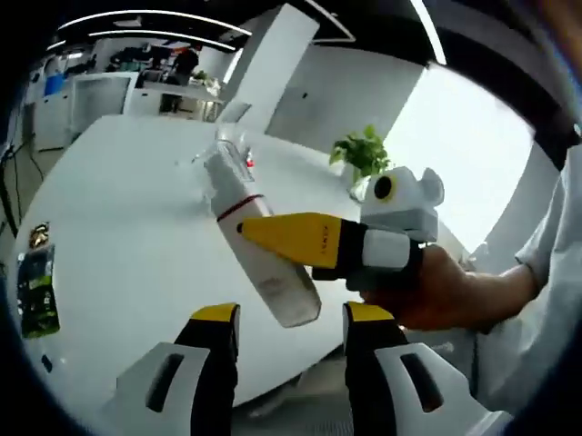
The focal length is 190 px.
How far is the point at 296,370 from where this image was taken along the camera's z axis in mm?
212

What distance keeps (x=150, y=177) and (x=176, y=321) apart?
36.1cm

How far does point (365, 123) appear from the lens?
233.8cm

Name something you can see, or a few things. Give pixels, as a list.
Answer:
- white worktop [118,236]

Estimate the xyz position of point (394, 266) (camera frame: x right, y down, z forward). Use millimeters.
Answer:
(57, 28, 98)

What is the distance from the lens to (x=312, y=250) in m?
0.09

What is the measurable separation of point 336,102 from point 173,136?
107.33 inches

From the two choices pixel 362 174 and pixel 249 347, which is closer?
pixel 249 347

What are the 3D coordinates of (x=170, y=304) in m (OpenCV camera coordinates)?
(-0.170, 0.119, 0.204)

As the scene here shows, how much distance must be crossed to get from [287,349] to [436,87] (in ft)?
9.70

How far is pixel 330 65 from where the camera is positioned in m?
2.55

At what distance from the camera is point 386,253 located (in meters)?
0.10

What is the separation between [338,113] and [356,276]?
304.2cm

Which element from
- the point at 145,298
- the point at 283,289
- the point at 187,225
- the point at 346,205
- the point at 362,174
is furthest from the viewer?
the point at 362,174

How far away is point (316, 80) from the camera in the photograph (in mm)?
2771

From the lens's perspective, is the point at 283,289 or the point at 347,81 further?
the point at 347,81

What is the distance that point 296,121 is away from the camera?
315.2 centimetres

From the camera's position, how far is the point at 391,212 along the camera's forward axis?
153 mm
